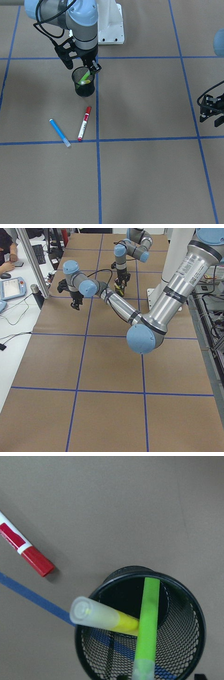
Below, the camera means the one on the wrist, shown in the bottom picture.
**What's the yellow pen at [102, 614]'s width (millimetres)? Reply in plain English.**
The yellow pen at [102, 614] is approximately 15 millimetres in width.

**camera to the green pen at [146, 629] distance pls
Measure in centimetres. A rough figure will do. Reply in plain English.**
Relative to the camera, the green pen at [146, 629] sits at a depth of 16 centimetres.

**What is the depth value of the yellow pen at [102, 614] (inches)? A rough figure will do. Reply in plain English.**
The yellow pen at [102, 614] appears at a camera distance of 5 inches.

